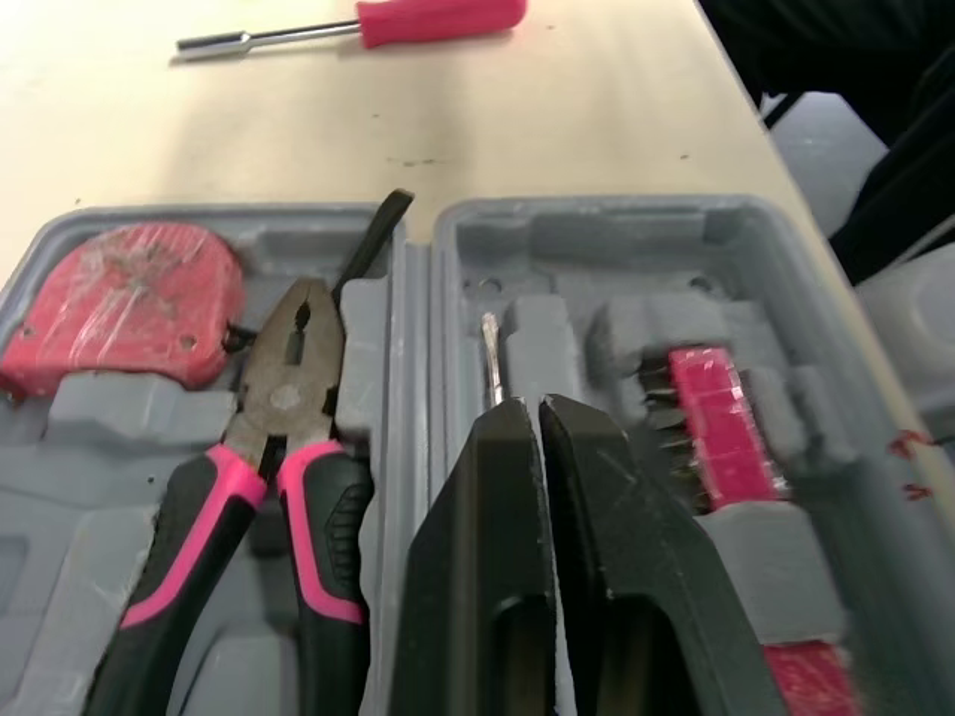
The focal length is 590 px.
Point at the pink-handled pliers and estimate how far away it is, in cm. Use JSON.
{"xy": [217, 491], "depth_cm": 13.3}
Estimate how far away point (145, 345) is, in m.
0.159
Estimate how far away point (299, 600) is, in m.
0.123
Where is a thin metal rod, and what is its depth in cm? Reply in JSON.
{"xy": [230, 44], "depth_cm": 27.3}
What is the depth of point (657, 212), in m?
0.192
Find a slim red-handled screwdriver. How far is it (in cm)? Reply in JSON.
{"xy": [399, 21], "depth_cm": 27.8}
